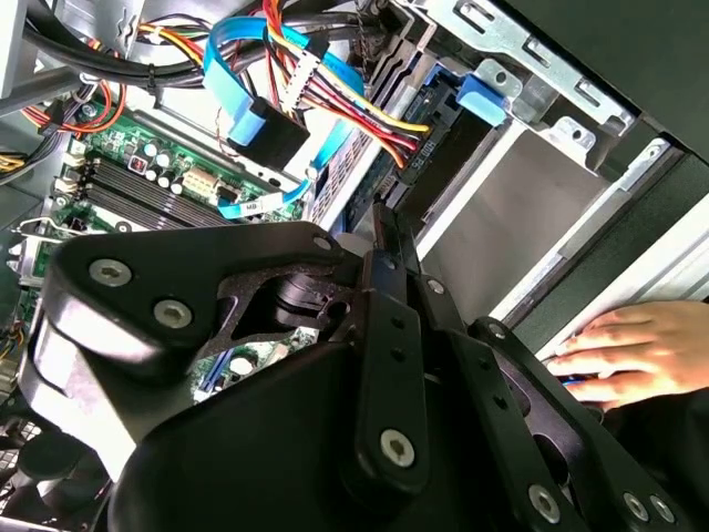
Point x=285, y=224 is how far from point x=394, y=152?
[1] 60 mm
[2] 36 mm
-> [1]
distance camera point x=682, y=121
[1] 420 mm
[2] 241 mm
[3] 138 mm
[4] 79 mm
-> [3]
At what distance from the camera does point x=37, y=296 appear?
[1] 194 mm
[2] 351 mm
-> [2]
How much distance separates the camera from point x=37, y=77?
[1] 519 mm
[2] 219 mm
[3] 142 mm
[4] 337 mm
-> [2]
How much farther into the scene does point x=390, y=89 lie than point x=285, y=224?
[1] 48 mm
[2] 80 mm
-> [2]
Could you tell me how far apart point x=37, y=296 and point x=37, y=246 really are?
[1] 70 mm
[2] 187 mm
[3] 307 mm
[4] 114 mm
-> [1]
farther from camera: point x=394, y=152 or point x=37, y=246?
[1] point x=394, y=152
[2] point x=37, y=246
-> [2]
